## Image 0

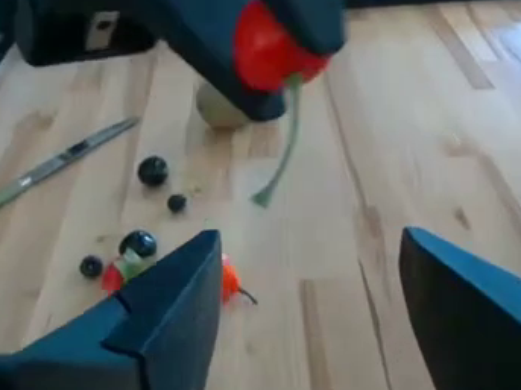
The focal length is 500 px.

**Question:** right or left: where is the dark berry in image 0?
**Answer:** left

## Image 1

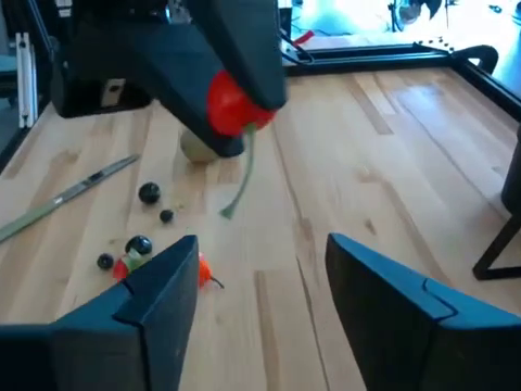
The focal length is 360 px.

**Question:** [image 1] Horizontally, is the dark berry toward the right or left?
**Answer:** left

